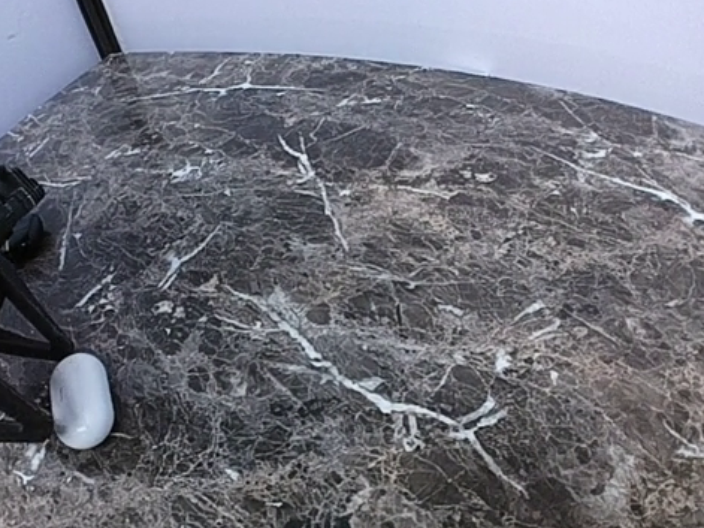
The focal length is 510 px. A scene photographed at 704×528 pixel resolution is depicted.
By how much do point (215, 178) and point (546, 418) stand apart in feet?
1.07

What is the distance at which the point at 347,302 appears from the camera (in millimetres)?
320

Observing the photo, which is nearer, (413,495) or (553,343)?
(413,495)

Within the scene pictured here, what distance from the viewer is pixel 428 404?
0.871ft

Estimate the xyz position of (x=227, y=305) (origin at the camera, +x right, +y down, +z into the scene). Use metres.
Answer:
(-0.082, 0.028, 0.330)

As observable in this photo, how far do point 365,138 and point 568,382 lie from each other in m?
0.27

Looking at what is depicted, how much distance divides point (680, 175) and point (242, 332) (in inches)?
14.43

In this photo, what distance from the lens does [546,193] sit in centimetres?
36.7

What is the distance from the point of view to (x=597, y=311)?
0.953 feet

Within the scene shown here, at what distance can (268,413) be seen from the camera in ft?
0.89

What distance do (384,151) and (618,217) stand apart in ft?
0.64

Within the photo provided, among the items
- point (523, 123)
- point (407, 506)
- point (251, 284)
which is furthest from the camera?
point (523, 123)

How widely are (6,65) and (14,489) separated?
0.67 metres

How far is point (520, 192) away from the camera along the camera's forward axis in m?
0.37

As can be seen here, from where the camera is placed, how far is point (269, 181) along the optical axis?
1.372 ft

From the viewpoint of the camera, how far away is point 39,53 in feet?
2.19

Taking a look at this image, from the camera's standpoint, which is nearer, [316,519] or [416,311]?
[316,519]

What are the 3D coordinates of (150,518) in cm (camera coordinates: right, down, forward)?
(-10.6, 13.5, 23.4)

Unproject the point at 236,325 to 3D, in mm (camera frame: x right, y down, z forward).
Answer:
(-73, 39, 318)

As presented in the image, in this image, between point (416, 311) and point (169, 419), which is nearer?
point (169, 419)

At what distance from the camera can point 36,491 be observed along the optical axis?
0.807 ft

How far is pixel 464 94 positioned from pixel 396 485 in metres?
0.37

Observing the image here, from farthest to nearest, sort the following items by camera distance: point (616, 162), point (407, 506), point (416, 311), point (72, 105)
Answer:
point (72, 105), point (616, 162), point (416, 311), point (407, 506)
